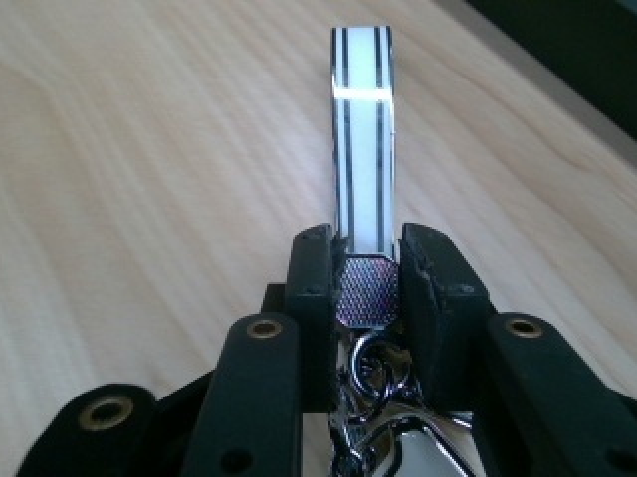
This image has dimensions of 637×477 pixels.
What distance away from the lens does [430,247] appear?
0.282 ft

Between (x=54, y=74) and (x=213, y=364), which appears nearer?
(x=213, y=364)

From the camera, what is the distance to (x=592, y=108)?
0.425 ft

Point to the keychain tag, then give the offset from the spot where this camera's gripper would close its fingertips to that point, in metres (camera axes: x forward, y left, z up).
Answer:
(363,150), offset (-0.016, 0.003, 0.026)

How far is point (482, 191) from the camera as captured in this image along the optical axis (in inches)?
4.77

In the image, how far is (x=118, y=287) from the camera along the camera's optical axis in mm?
117

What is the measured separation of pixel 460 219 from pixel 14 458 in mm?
125

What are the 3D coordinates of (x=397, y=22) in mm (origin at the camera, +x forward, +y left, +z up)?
(148, -27, 75)

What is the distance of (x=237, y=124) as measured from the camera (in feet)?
0.446

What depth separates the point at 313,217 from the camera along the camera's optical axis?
4.79 inches

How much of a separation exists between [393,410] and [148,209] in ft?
0.285

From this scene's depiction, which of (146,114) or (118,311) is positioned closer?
(118,311)

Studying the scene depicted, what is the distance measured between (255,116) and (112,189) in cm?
4.8

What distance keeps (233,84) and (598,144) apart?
0.114 m

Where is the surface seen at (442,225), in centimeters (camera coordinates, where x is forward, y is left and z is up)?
(11.8, -3.4, 0.4)

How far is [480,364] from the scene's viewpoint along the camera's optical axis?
0.236 feet

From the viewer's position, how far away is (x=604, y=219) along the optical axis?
0.116 metres

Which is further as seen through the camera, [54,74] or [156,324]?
[54,74]
